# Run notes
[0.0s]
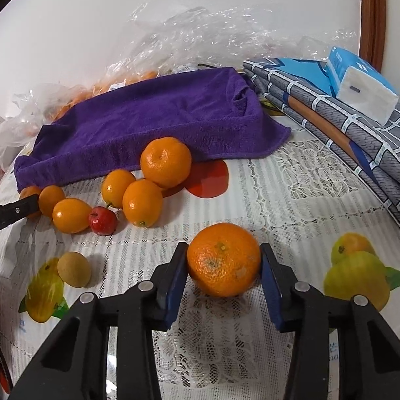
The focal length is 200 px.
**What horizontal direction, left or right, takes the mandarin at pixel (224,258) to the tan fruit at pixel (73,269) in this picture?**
Left.

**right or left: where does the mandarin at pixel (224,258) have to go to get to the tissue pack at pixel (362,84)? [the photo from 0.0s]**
Right.

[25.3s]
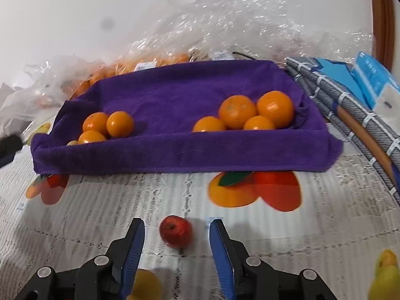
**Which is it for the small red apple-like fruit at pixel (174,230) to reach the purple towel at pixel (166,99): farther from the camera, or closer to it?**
Farther.

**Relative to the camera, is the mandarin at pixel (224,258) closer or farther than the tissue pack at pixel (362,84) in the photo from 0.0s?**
Closer.

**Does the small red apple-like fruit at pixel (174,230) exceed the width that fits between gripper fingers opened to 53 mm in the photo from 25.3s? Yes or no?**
No.

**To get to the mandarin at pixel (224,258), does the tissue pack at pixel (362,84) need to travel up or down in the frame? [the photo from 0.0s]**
Down.

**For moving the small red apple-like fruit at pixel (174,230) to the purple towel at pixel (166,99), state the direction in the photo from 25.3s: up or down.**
Up.

